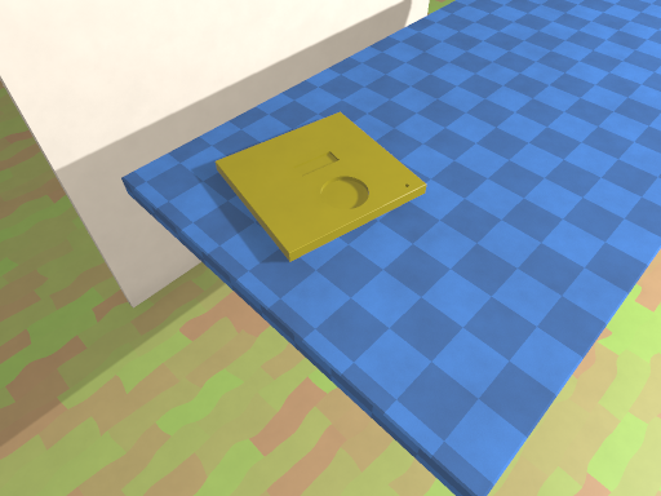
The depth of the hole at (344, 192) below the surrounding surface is 0.2 inches.
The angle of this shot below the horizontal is 50 degrees.
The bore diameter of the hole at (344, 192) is 2.1 inches.
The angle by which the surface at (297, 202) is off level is 0 degrees.
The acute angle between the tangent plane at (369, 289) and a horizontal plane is 0 degrees.
